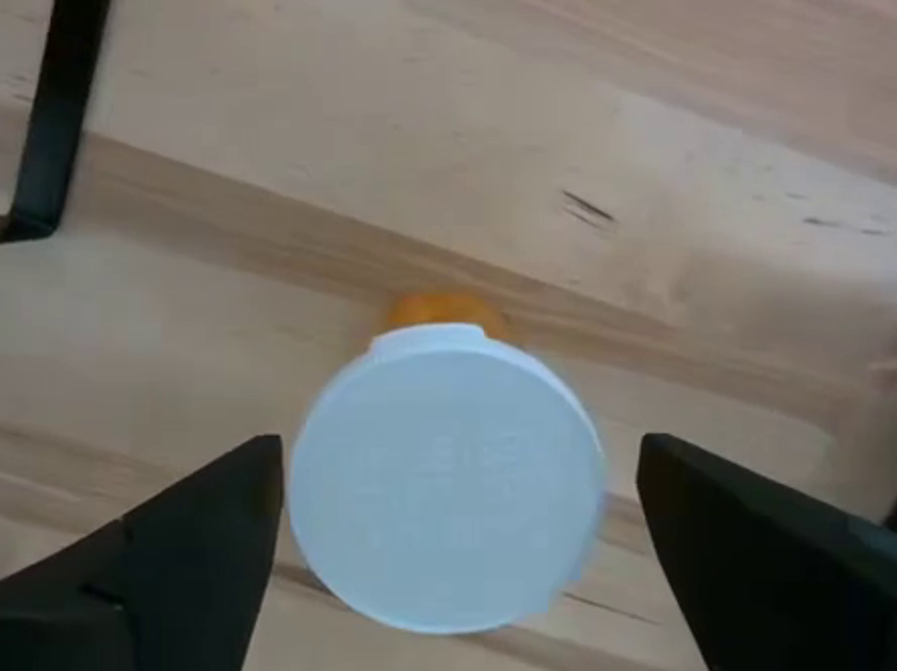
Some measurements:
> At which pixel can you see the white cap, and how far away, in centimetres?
(446, 480), 8.9 centimetres
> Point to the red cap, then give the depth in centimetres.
The camera can't see the red cap from here.
